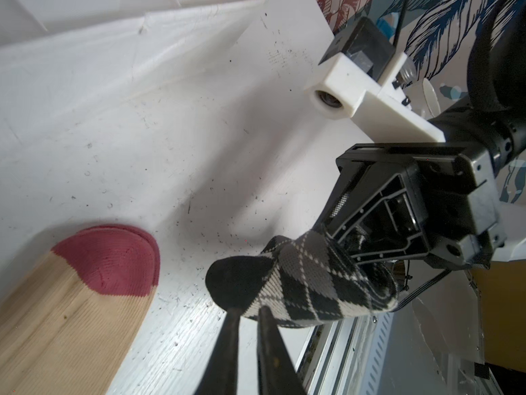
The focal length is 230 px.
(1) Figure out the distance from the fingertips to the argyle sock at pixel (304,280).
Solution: Approximately 4.9 cm.
